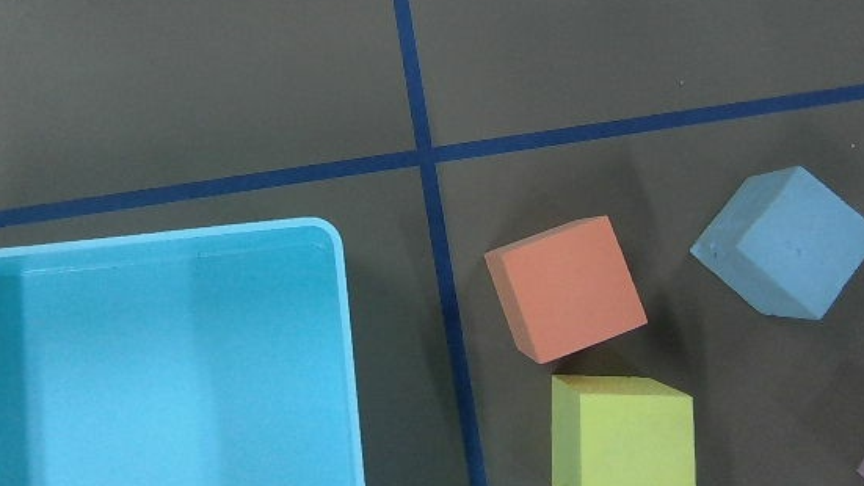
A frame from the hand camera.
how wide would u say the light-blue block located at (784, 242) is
77 millimeters
